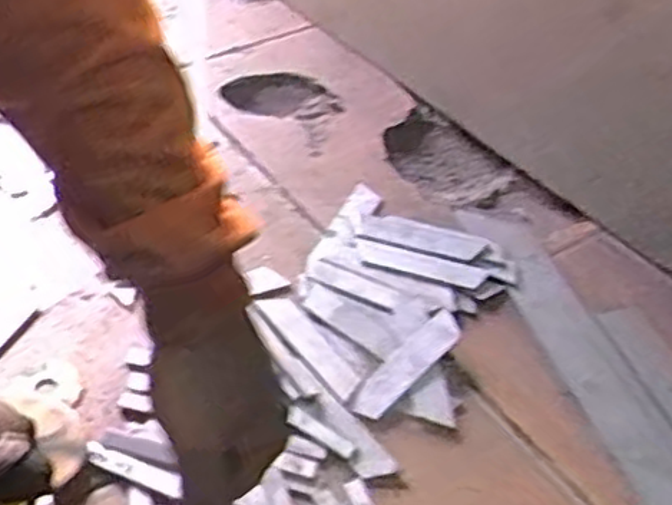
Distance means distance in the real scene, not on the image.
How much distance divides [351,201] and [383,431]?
8.79 inches

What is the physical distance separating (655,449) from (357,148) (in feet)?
1.166

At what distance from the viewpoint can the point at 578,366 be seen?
62.2 cm

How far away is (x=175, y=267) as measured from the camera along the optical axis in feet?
1.282

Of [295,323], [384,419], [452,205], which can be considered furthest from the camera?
[452,205]

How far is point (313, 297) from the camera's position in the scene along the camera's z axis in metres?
0.645

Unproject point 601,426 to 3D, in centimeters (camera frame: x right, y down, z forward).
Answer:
(18.1, 11.9, 60.4)

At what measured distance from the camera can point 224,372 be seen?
1.327 feet

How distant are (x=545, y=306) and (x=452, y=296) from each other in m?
0.067

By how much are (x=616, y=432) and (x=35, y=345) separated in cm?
41.1

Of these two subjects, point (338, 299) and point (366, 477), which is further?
point (338, 299)

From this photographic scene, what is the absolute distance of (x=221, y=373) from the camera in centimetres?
40.4

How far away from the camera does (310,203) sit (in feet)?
2.403

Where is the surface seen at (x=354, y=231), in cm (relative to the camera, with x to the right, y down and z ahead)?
(1.5, -1.7, 69.9)

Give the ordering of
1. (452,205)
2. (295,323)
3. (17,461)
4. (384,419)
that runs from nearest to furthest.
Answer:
(17,461)
(384,419)
(295,323)
(452,205)

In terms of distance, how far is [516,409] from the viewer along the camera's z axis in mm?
594

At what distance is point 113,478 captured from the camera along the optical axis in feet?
1.770

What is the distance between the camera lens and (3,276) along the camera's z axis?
0.662m

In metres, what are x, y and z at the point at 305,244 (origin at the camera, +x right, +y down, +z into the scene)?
(-0.024, -0.006, 0.702)

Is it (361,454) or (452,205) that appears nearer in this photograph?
(361,454)

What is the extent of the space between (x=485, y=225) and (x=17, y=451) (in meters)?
0.393

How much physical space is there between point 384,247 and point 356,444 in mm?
173
